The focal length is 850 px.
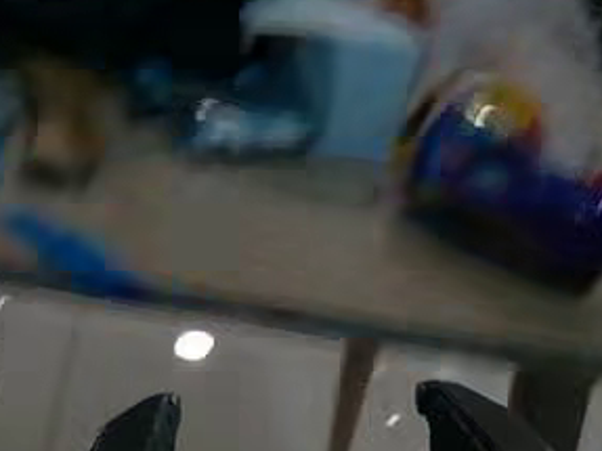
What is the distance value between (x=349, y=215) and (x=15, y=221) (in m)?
0.155

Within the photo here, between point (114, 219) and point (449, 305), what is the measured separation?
14.4 centimetres

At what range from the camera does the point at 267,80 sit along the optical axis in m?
0.491

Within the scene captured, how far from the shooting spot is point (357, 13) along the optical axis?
47.0 cm

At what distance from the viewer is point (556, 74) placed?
50.8cm

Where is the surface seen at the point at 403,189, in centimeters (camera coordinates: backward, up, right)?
(-45.1, 1.8, 5.3)

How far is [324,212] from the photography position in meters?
0.405

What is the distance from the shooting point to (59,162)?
378mm

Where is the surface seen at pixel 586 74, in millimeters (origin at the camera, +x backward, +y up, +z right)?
(-514, 86, 163)

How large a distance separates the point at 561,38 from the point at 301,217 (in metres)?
0.230

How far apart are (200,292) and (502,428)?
0.781 ft

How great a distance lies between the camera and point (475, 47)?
1.651 feet

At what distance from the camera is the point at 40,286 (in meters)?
0.321

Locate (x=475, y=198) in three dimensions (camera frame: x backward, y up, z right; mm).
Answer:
(-390, 11, 77)

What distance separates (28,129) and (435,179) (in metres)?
0.195

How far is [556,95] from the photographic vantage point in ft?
1.622

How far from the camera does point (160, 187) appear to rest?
0.392 m

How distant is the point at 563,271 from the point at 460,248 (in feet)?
0.156
